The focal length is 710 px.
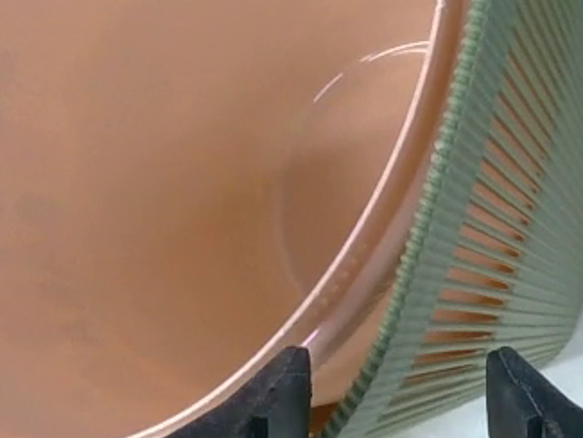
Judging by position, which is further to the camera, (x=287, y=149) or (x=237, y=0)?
(x=287, y=149)

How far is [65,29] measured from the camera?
299 millimetres

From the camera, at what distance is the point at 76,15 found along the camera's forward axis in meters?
0.298

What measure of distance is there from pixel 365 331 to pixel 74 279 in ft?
0.577

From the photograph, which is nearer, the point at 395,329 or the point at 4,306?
the point at 395,329

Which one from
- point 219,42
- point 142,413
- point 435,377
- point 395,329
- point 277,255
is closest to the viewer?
point 395,329

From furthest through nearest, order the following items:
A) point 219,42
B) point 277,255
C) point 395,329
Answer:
point 277,255 → point 219,42 → point 395,329

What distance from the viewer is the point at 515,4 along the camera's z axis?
15.2cm

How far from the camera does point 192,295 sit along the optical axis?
31.9 cm

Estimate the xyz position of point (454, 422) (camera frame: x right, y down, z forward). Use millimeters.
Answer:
(102, 128, 425)

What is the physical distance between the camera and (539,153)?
203 millimetres

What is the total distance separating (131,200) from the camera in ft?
1.058

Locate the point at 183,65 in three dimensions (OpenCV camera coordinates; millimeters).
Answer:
(-46, -66, 327)

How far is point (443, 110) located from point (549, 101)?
0.076m

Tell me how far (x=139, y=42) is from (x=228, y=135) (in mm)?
58

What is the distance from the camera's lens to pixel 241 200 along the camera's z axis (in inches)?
13.95

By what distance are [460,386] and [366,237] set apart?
0.253ft

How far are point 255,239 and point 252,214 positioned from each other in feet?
0.042

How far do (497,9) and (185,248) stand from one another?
0.217 m

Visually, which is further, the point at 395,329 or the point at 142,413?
the point at 142,413

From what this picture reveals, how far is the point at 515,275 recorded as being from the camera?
0.707ft

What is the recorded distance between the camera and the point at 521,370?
0.394 feet

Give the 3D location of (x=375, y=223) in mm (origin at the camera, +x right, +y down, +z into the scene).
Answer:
(17, 1, 141)
